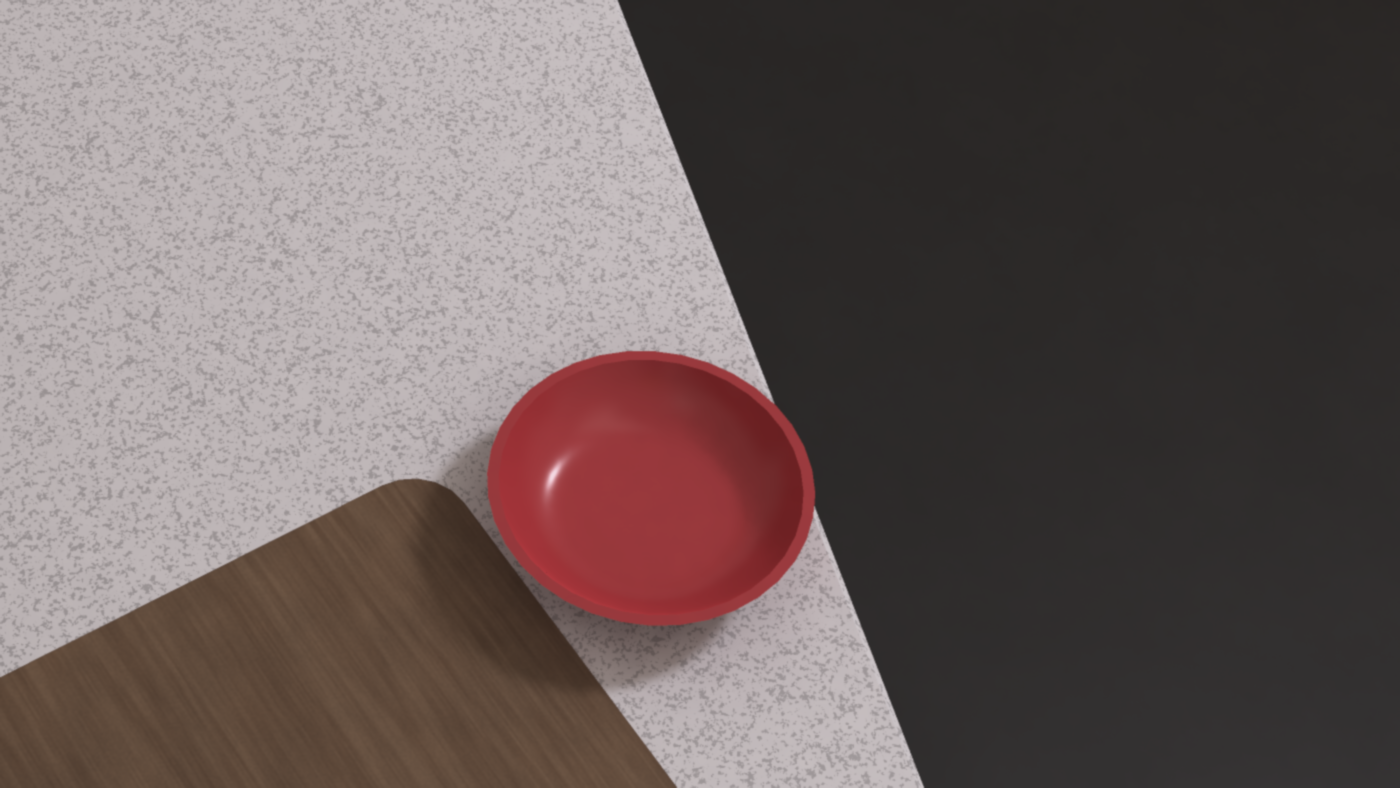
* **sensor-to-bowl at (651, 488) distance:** 26.1 inches
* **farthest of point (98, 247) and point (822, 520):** Point (822, 520)
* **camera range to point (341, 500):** 25.8 inches
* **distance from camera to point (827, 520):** 57.4 inches
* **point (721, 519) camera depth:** 25.9 inches
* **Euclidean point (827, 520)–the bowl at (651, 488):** 31.6 inches
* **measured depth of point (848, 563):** 56.8 inches
